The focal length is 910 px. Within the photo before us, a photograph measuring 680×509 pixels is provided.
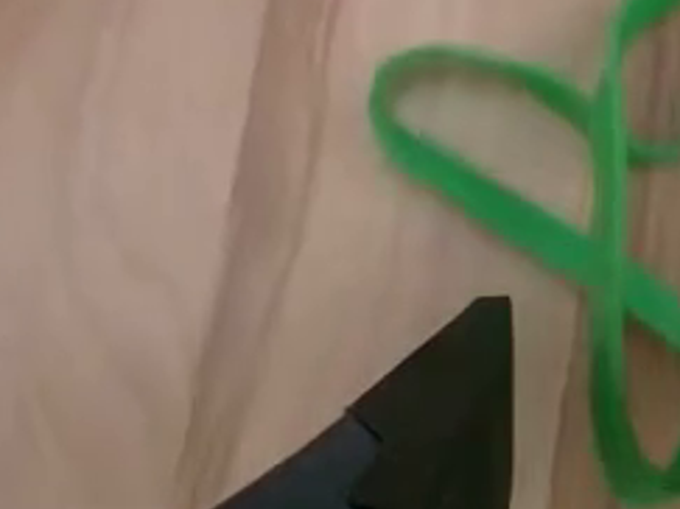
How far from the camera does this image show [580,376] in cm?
11.8

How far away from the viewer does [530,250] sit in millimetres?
118

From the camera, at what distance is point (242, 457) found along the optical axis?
0.399 feet

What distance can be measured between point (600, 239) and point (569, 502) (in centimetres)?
3.5

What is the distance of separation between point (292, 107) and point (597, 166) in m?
0.041

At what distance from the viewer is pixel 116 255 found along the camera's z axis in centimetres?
12.4

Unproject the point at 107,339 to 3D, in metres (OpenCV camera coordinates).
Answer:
(-0.029, 0.011, 0.124)

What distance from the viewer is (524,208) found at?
118 millimetres

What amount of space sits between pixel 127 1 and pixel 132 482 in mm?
62

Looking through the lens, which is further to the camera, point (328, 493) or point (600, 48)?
point (600, 48)

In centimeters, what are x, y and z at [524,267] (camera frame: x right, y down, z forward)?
(2.5, 0.2, 11.9)

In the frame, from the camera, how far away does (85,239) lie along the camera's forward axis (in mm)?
125

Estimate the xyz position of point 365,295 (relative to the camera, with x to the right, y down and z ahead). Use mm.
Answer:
(4, 5, 121)

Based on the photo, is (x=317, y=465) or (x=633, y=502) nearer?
(x=317, y=465)

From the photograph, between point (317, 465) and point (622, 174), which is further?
point (622, 174)

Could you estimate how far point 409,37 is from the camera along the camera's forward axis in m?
0.122

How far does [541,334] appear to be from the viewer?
11.8 centimetres

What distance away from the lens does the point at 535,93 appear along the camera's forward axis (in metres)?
0.119

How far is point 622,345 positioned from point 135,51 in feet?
0.247

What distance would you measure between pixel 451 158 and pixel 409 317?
0.071 feet
